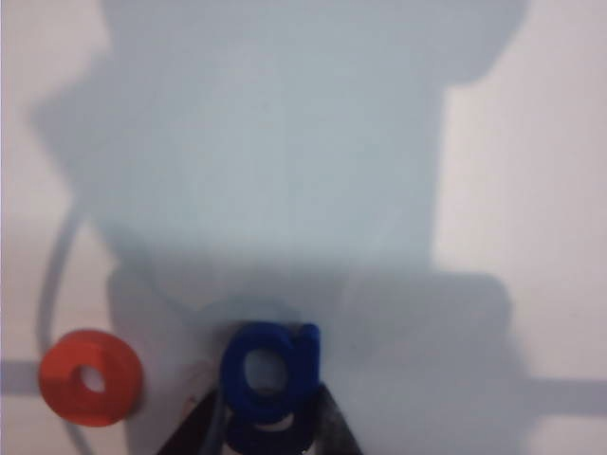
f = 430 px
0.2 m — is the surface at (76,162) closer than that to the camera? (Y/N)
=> Y
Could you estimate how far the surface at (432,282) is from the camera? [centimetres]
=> 10.0 cm, roughly.
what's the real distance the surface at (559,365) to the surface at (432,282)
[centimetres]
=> Close to 3.8 cm.
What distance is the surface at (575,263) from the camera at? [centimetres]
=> I'd estimate 9.7 cm.
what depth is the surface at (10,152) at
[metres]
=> 0.096 m.
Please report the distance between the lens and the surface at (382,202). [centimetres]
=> 9.5 cm from the camera.
